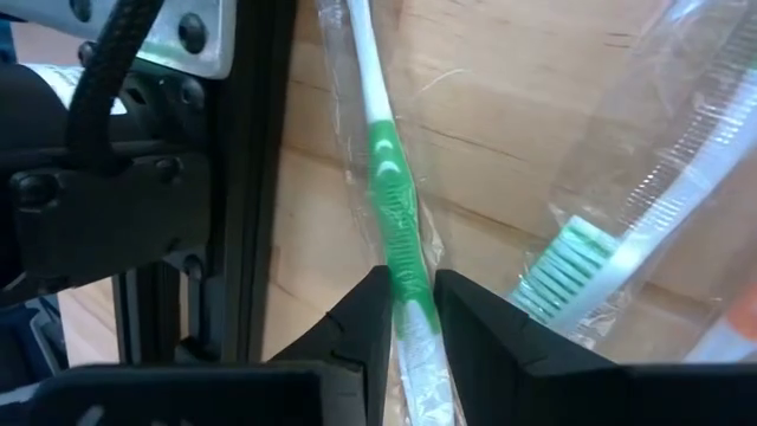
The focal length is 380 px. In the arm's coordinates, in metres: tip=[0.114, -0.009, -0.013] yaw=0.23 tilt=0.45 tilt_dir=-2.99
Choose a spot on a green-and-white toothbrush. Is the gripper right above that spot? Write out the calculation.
Green-and-white toothbrush: at (390, 202)
Going straight down, the gripper lands at: (417, 283)
Error right in the picture: about -0.006 m
Error up in the picture: about 0.025 m
Picture right, in the arm's axes = (cos(yaw), sin(yaw)) = (cos(0.23), sin(0.23)) = (0.974, 0.228)
Picture up, in the arm's axes = (-sin(yaw), cos(yaw)) = (-0.228, 0.974)
Move = error right * picture right + error up * picture up = -0.006 * (0.974, 0.228) + 0.025 * (-0.228, 0.974) = (-0.012, 0.023) m
New position = tip + move = (0.114, -0.009) + (-0.012, 0.023) = (0.102, 0.014) m
Distance to move = sqrt((-0.012)^2 + 0.023^2) = 0.026 m
Lined up (within 0.02 m)? 0.026 >= 0.02, so no
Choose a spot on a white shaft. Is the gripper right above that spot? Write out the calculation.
White shaft: at (370, 73)
Going straight down, the gripper lands at: (417, 283)
Error right in the picture: about -0.013 m
Error up in the picture: about 0.057 m
Picture right, in the arm's axes = (cos(yaw), sin(yaw)) = (cos(0.23), sin(0.23)) = (0.974, 0.228)
Picture up, in the arm's axes = (-sin(yaw), cos(yaw)) = (-0.228, 0.974)
Move = error right * picture right + error up * picture up = -0.013 * (0.974, 0.228) + 0.057 * (-0.228, 0.974) = (-0.026, 0.053) m
New position = tip + move = (0.114, -0.009) + (-0.026, 0.053) = (0.088, 0.044) m
Distance to move = sqrt((-0.026)^2 + 0.053^2) = 0.059 m
Lined up (within 0.02 m)? 0.059 >= 0.02, so no
